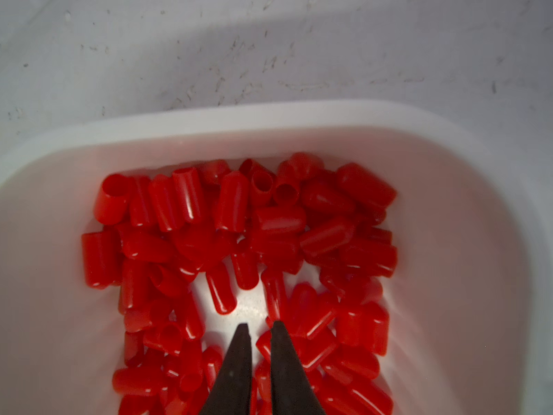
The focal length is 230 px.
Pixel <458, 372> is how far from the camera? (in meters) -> Somewhere near 0.087m.
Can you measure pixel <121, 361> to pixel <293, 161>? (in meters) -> 0.134m or so.
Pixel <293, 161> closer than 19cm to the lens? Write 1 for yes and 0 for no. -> 1
